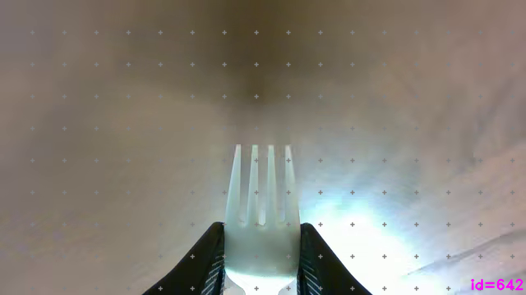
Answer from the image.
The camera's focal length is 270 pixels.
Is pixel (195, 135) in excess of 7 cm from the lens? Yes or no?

yes

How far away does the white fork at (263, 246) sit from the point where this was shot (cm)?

8.3 cm

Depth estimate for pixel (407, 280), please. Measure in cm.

17.7 cm

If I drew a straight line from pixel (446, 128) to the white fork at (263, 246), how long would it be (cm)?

13.6 cm

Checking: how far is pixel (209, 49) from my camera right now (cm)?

16.0 cm

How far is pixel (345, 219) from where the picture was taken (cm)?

17.3 cm

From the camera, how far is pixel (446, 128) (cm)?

15.4 cm

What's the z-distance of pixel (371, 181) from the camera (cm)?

16.6 cm

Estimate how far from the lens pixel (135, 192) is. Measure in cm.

18.6 cm

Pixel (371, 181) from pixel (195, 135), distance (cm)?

11.5 cm

